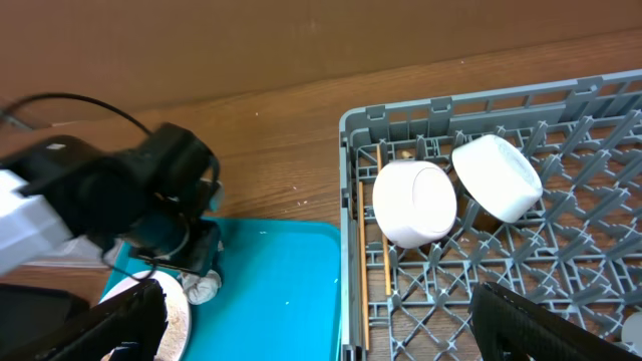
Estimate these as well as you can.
Prompt: Side of the large teal tray located at column 271, row 317 with respect to the end effector: left or right?
Response: Left

Prompt: Side of the white cup located at column 413, row 192 with respect to the end effector: left or right?
Response: Right

Prompt: Up-down offset from the TCP line to the large teal tray located at column 271, row 317, per the wrist camera?
Response: Down 31.1cm

